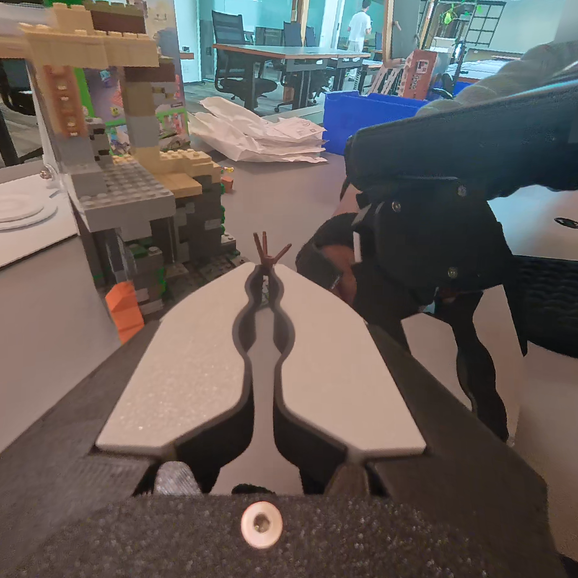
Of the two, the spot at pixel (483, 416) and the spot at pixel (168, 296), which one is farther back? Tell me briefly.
Farther: the spot at pixel (168, 296)
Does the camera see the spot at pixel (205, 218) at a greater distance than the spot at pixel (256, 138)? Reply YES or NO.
NO
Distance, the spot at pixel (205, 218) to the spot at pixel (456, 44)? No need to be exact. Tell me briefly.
Roughly 539 centimetres in a straight line.
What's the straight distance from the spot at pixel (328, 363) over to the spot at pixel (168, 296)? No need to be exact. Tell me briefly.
20 centimetres
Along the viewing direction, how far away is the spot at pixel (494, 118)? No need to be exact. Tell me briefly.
About 11 centimetres from the camera.
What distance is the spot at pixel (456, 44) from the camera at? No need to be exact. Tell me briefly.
About 430 centimetres from the camera.
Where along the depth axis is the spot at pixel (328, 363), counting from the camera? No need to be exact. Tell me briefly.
Estimated at 8 centimetres.
